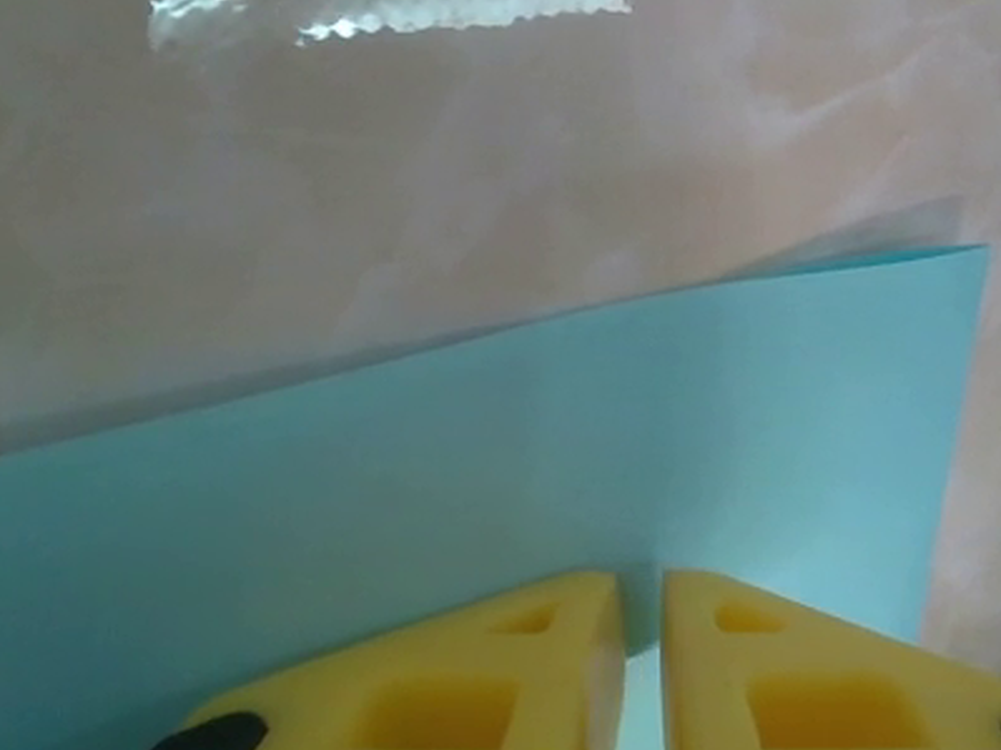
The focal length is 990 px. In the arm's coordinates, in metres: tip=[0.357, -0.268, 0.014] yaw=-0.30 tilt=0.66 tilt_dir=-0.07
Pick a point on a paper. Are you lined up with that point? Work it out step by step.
Paper: at (753, 432)
Where the gripper would land if it went straight down: (632, 614)
Error right in the picture ≈ 0.015 m
Error up in the picture ≈ 0.015 m
Picture right, in the arm's axes = (cos(yaw), sin(yaw)) = (cos(-0.30), sin(-0.30)) = (0.955, -0.296)
Picture up, in the arm's axes = (-sin(yaw), cos(yaw)) = (0.296, 0.955)
Move = error right * picture right + error up * picture up = 0.015 * (0.955, -0.296) + 0.015 * (0.296, 0.955) = (0.019, 0.010) m
Target = tip + move = (0.357, -0.268) + (0.019, 0.010) = (0.376, -0.258) m
Distance to move = sqrt(0.019^2 + 0.010^2) = 0.021 m
Lined up (within 0.02 m)? 0.021 >= 0.02, so no
